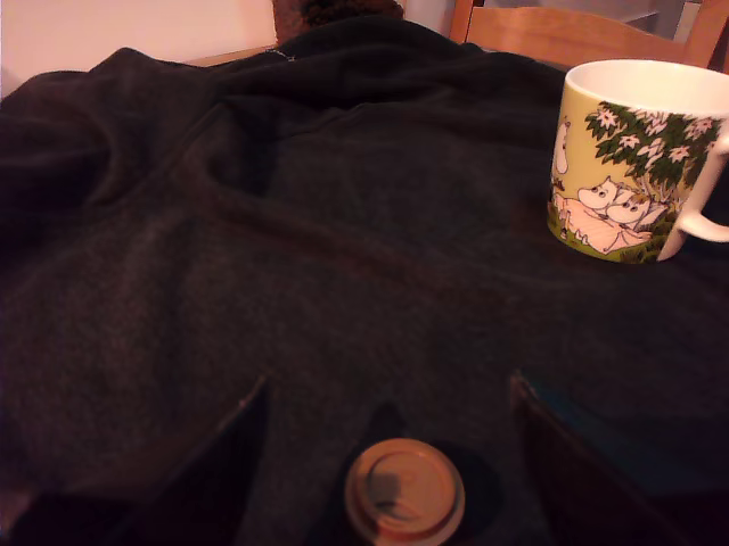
* **the spot at pixel (177, 87) range from camera (mm):** 393
* **camera-to-spot at pixel (699, 371) distance (mm):** 203
* **depth order the spot at pixel (419, 192) vs the spot at pixel (188, 250) - farther:** spot at pixel (419, 192)
* **the spot at pixel (669, 178) distance to camera (mm):** 233
* **the spot at pixel (640, 382) z-depth (mm):** 199
* **depth reading for the spot at pixel (663, 400) (mm):** 191
* **estimated 3D distance, the spot at pixel (640, 382) to the spot at pixel (669, 178) (mm):** 97
